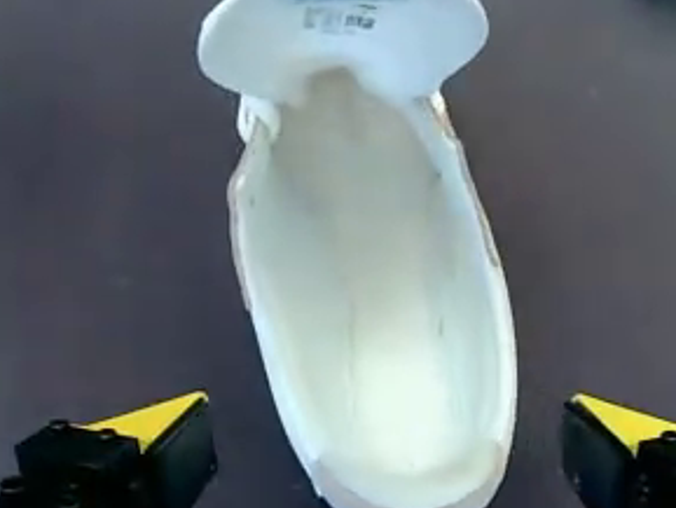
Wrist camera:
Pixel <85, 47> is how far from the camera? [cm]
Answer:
34.1 cm
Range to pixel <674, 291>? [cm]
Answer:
23.1 cm
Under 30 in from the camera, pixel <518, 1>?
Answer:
Yes
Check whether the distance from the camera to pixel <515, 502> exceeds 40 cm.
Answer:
No
